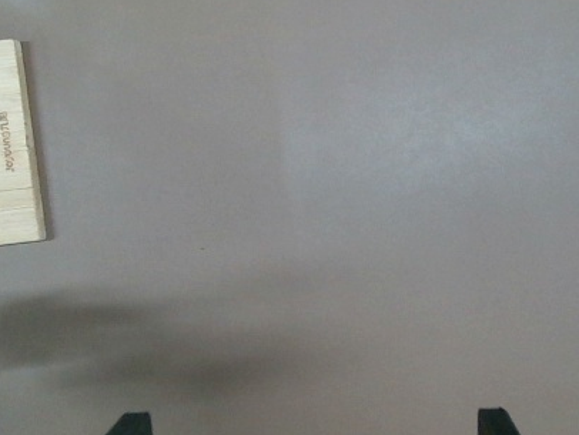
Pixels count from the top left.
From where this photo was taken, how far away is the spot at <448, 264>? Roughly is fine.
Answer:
26 inches
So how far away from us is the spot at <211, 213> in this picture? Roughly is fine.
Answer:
27 inches
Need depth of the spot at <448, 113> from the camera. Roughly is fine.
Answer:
25 inches
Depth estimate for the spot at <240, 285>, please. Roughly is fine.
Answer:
27 inches
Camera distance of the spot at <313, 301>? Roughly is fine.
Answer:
26 inches
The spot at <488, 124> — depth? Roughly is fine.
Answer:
25 inches
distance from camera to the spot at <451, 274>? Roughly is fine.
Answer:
26 inches
